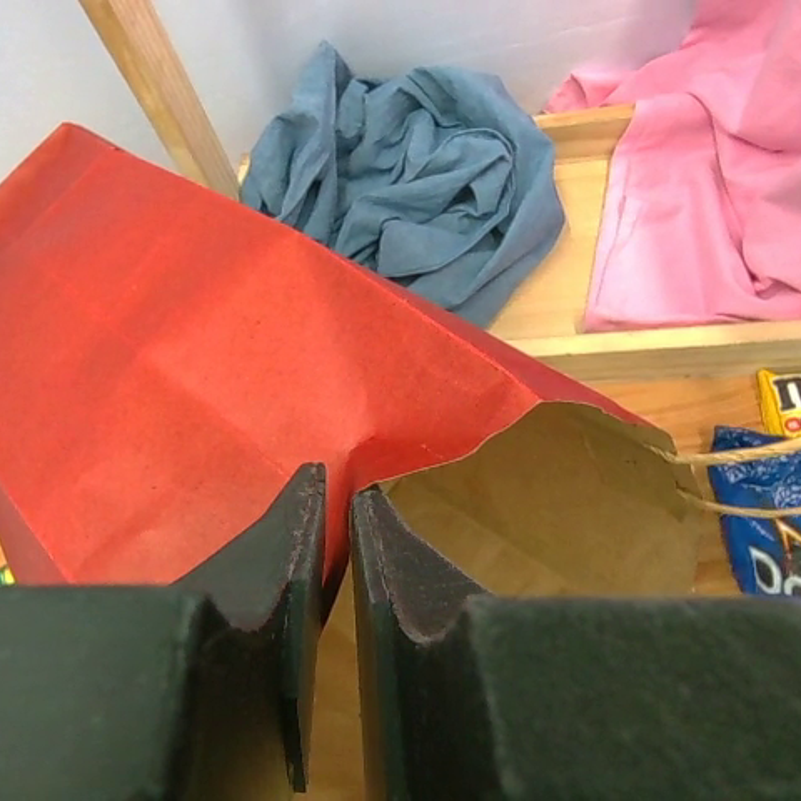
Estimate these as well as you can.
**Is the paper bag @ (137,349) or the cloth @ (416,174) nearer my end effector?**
paper bag

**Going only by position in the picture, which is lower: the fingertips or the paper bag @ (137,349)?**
the fingertips

